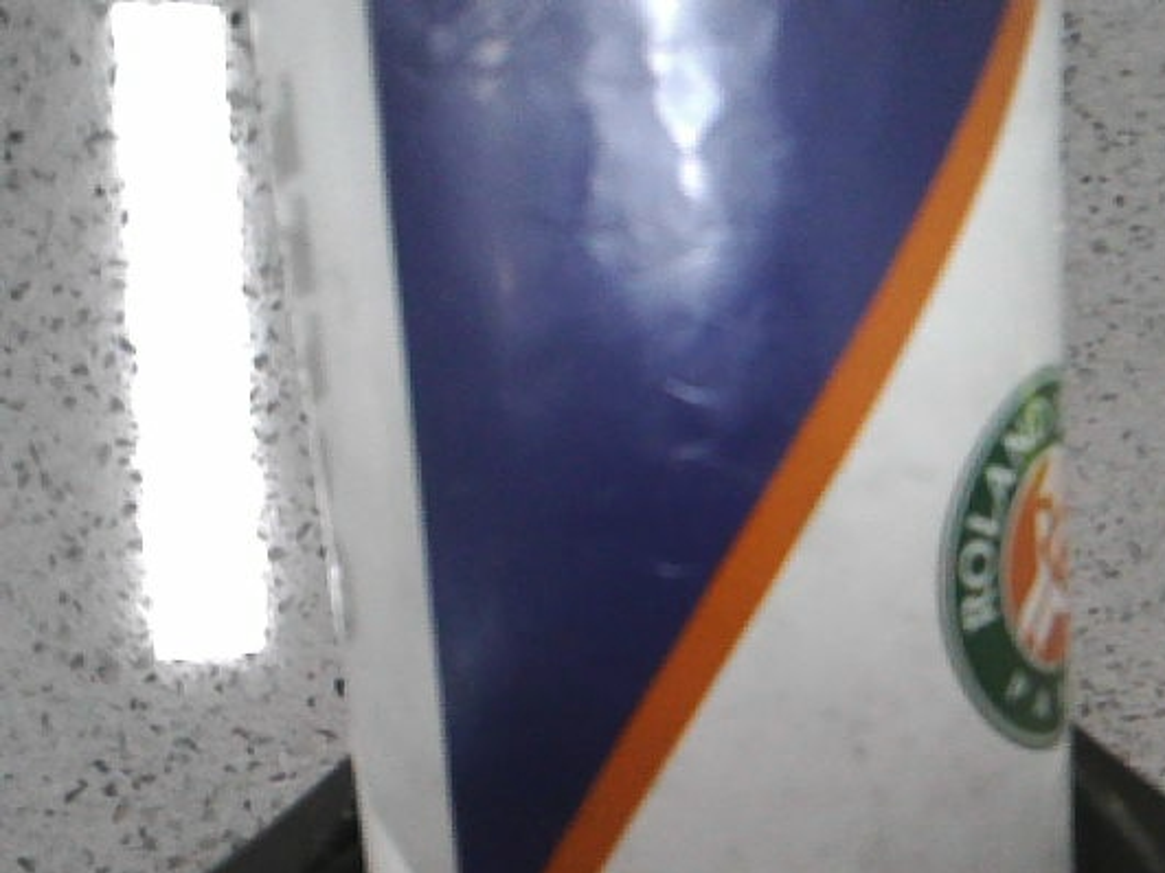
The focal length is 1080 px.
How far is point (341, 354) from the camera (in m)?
0.071
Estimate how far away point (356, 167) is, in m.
0.068
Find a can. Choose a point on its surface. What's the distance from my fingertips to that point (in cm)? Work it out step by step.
Where the fingertips would meet: pixel (723, 797), depth: about 11.7 cm
Can: pixel (674, 286), depth: about 6.5 cm
Ahead = object depth - fingertip depth = 6.5 - 11.7 = -5.2 cm
Right of the fingertips: about -0.4 cm
Down from the fingertips: about -4.5 cm
Total distance = sqrt(ahead^2 + right^2 + down^2) = sqrt((-5.2)^2 + (-0.4)^2 + (-4.5)^2) = 6.9 cm
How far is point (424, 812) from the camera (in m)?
0.071
